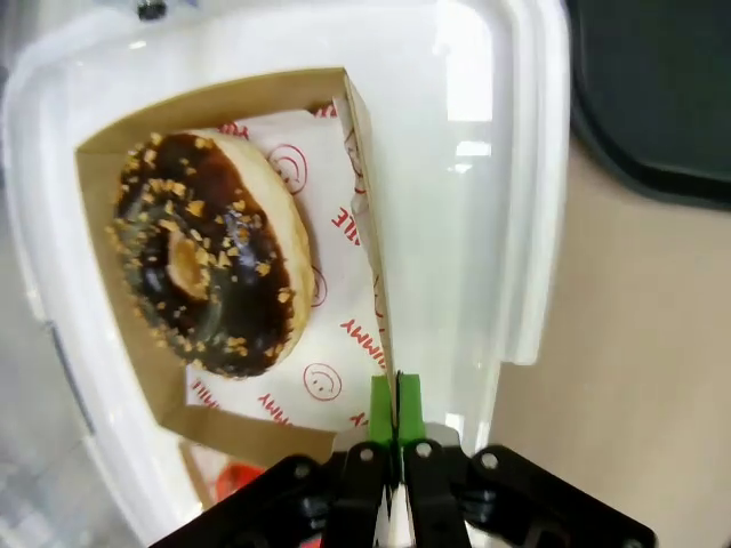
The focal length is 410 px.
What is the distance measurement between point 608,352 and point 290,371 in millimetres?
171

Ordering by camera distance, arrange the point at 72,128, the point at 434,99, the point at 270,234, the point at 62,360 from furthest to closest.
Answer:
the point at 62,360 > the point at 72,128 > the point at 434,99 > the point at 270,234

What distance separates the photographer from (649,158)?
16.0 centimetres

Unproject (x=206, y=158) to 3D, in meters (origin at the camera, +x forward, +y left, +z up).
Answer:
(0.136, 0.056, 0.043)

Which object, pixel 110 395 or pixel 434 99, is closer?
pixel 434 99

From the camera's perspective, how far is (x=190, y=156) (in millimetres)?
136

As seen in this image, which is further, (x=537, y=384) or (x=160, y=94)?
(x=537, y=384)

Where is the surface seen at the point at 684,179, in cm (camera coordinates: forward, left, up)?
(15.8, -15.8, 5.0)

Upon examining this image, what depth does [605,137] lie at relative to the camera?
0.528ft

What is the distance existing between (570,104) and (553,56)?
3.3 cm

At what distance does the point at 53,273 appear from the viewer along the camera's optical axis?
0.743ft

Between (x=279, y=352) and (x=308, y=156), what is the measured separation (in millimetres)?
76

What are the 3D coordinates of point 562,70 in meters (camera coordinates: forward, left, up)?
(0.134, -0.077, 0.082)

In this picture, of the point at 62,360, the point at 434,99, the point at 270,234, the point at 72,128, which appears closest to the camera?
the point at 270,234

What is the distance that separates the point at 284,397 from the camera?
0.630ft

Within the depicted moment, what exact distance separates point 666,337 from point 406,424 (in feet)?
0.58

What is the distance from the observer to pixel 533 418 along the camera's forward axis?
225 millimetres

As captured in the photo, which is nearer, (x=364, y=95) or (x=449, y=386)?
(x=364, y=95)

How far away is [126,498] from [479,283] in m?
0.36

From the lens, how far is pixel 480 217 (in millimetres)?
182

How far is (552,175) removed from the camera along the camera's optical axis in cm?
14.7

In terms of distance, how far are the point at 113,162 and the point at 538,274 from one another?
19.4cm

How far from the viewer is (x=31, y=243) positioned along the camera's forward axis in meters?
0.21
